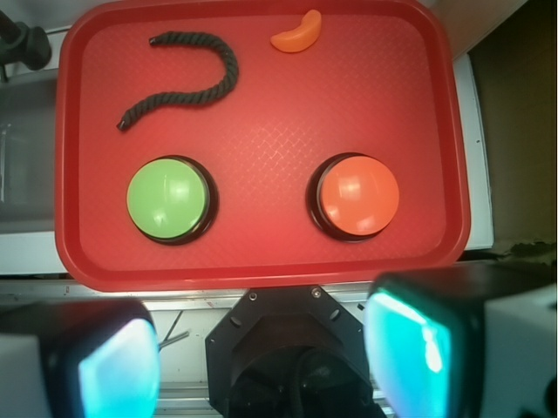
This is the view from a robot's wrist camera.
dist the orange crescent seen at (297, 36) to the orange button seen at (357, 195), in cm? 17.4 centimeters
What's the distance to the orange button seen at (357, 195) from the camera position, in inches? 10.0 inches
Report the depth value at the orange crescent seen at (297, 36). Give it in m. 0.285 meters
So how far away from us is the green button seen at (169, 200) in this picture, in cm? 24.4 centimeters
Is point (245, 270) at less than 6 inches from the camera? no
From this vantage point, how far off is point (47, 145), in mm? 300 millimeters
